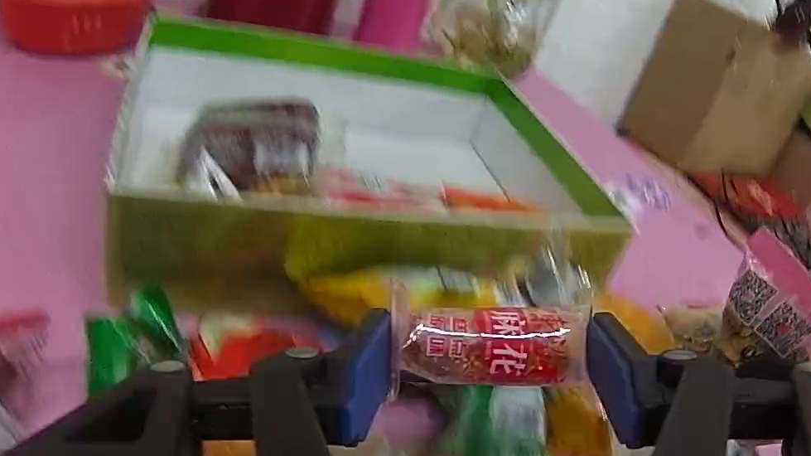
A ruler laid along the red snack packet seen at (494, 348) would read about 3.8 centimetres.
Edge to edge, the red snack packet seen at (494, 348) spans 1.8 centimetres.
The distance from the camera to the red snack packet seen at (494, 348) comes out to 13.6 centimetres.
